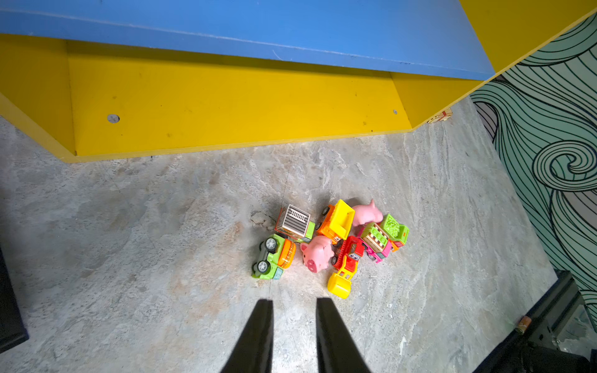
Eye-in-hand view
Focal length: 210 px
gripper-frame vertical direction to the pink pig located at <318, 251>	down
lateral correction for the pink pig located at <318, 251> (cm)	right 2.6
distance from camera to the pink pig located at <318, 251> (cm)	23.3
